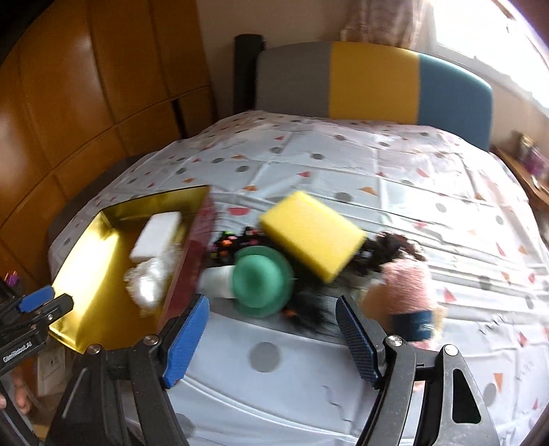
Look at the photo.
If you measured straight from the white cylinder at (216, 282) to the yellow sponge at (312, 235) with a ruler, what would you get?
About 110 mm.

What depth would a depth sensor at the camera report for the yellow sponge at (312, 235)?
About 218 mm.

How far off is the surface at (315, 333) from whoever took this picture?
About 190 mm.

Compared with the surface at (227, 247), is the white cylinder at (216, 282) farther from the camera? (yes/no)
No.

